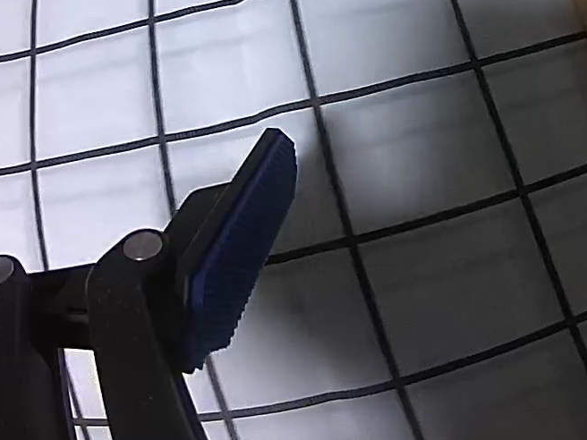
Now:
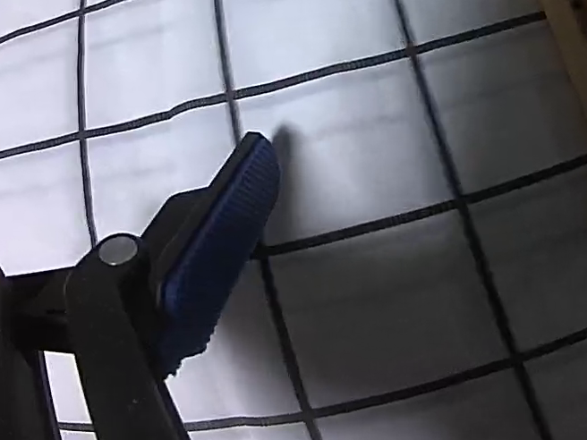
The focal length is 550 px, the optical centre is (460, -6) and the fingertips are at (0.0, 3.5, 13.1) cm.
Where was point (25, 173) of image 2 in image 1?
[98, 176]
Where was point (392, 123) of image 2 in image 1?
[462, 126]
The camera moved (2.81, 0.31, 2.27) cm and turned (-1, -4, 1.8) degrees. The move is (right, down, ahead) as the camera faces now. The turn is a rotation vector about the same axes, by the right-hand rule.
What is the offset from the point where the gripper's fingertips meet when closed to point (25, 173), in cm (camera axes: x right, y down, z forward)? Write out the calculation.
Match in image 1: (98, 176)
Lens distortion: too large to triangulate
Depth by eye ≈ 11.1 cm
Right of the camera ≈ -12.1 cm
Down from the camera ≈ 5.0 cm
From the fingertips = (right, down, depth) − fingertips = (-12.1, 5.0, 11.1) − (0.0, 3.5, 13.1) = (-12.1, 1.5, -2.0) cm
Between the fingers? no
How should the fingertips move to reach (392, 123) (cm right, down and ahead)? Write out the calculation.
Match in image 1: (462, 126)
Lens distortion: small
Without the rotation = (462, 126) rotated by (1, 4, -1.8) degrees = (504, 116)
Parallax in x = 504 − 392 = 112 px
Pixels from centre = 504 − 460 = 44 px
Depth = (focal length × move right − pixels from centre × move ahead) ÷ parallax = (550 × 2.81 − 44 × 2.27) ÷ 112 = (1545.5 − 99.88) ÷ 112 = 1445.62 ÷ 112 = 12.9 cm
Right of the camera = (x − centre x) × depth ÷ focal length = (392 − 460) × 12.9 ÷ 550 = -1.6 cm
Down from the camera = (y − centre y) × depth ÷ focal length = (123 − (-6)) × 12.9 ÷ 550 = 3.0 cm
From the fingertips = (right, down, depth) − fingertips = (-1.6, 3.0, 12.9) − (0.0, 3.5, 13.1) = (-1.6, -0.5, -0.2) cm
Between the fingers? yes
